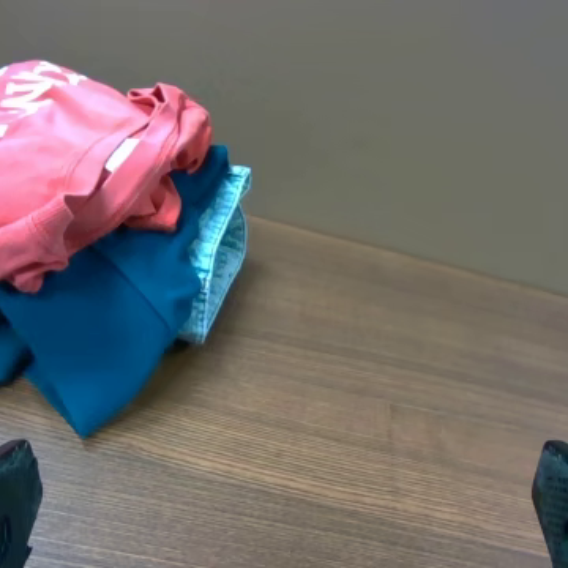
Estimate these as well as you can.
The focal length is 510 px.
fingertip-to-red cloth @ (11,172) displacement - 0.15 m left; 0.00 m up; 0.21 m forward
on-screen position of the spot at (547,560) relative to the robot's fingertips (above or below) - below
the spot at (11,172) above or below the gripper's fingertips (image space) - above
